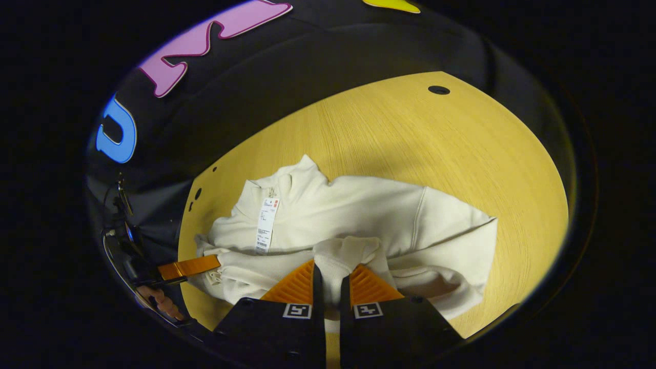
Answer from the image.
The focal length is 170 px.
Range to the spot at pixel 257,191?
around 29.8 cm
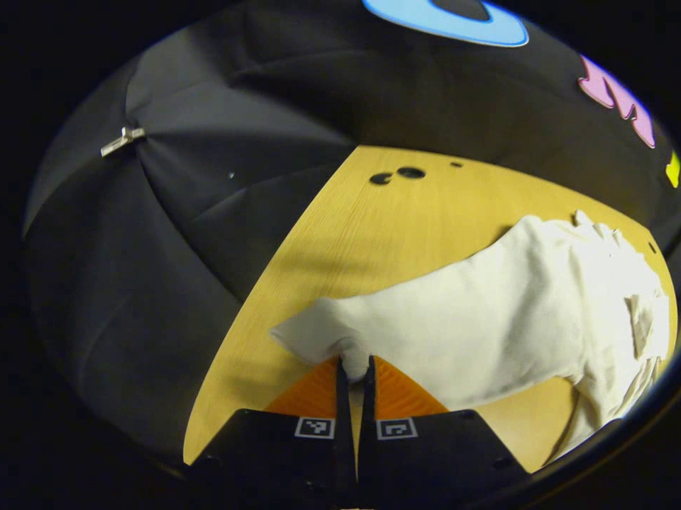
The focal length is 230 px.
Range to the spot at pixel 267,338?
around 21.0 cm
